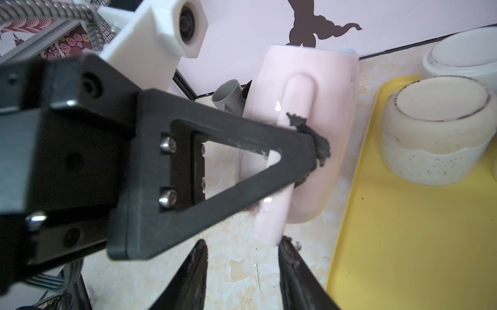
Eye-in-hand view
How much lateral travel brings the tool tip in line with the yellow tray located at <403, 227>?
Answer: Right 19.4 cm
Would the hand remain short of the yellow tray located at <403, 227> following a 19 cm forward move along its axis?
Answer: No
